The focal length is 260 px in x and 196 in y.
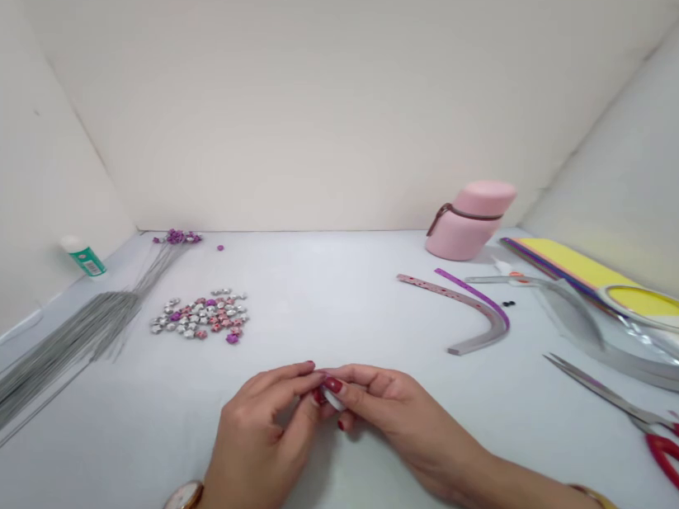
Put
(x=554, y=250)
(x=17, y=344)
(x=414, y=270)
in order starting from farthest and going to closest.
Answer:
(x=554, y=250)
(x=414, y=270)
(x=17, y=344)

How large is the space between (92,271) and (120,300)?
92 millimetres

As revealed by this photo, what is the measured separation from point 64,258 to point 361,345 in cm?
48.1

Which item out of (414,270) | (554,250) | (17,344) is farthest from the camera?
(554,250)

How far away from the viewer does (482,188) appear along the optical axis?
1.464 feet

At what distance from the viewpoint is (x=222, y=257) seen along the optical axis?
0.426m

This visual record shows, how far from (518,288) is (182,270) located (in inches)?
20.30

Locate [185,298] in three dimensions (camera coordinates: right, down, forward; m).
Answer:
(-0.218, 0.087, 0.328)

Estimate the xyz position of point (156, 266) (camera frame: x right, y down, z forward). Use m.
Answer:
(-0.307, 0.029, 0.371)

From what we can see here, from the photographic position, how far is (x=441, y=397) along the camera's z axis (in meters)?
0.307

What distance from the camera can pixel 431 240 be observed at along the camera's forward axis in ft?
1.715

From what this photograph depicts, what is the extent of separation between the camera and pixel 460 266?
0.505 meters

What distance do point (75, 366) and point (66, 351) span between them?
2.9 centimetres

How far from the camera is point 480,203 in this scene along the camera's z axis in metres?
0.452

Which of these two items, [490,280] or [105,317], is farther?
[490,280]

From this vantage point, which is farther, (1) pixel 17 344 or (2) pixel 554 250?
(2) pixel 554 250

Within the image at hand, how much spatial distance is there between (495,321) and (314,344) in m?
0.237

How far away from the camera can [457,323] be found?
38.5 cm

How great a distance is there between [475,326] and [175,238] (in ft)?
1.654

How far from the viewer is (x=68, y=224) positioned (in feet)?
1.028

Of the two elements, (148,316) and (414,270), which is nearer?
(148,316)

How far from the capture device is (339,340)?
32.8cm

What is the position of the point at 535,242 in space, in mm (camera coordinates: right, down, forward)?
(475, -45, 836)
